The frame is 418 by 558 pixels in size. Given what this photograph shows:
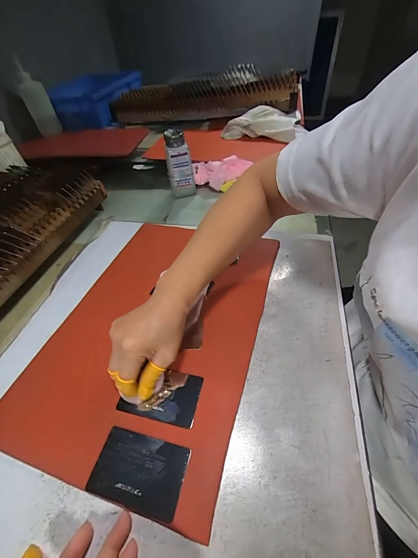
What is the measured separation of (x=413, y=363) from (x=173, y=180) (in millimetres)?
515

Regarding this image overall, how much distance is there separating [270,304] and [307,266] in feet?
0.325

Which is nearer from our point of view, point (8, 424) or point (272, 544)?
point (272, 544)

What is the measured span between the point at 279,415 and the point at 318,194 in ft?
0.738

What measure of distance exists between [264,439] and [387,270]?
0.190m

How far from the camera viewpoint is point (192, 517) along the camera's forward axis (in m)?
0.210

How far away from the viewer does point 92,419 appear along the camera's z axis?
26.7 cm

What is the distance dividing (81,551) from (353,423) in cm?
25.8

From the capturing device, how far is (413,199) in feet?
0.601

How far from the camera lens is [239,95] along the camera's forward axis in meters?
0.771

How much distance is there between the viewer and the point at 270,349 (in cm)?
31.4

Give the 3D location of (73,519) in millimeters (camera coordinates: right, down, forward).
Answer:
(-117, 208, 220)

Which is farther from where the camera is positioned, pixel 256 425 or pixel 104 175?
pixel 104 175

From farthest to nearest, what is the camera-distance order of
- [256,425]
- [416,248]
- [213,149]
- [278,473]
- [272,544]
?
[213,149] > [256,425] > [278,473] > [272,544] > [416,248]

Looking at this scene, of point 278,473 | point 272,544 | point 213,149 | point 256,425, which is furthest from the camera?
point 213,149

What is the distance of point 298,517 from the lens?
0.688ft

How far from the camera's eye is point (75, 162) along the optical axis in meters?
0.733

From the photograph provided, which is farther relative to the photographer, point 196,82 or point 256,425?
point 196,82

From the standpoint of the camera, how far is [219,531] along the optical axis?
20.8 cm

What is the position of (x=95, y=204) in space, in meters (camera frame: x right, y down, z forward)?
(-0.241, -0.158, 0.547)

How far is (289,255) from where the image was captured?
1.396ft

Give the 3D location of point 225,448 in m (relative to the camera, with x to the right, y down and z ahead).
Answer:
(0.016, 0.161, 0.244)

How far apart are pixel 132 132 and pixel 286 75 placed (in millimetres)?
639
